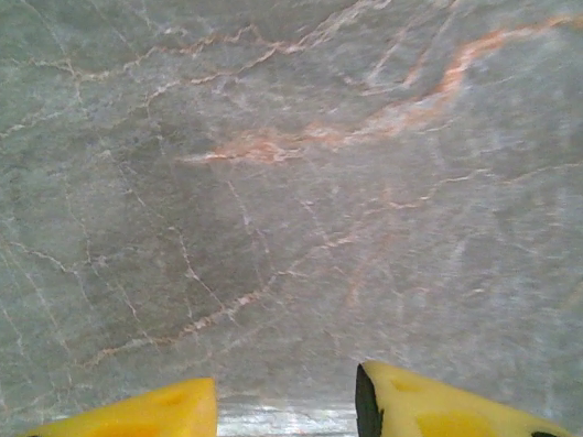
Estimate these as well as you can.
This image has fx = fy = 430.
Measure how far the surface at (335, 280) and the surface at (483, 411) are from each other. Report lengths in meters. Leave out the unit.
0.084
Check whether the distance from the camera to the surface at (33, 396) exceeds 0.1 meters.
yes
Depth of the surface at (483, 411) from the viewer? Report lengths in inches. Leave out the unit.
2.7
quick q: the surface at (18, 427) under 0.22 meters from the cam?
yes
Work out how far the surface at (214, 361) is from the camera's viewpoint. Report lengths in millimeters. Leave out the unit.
144
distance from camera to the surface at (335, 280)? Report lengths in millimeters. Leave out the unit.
152
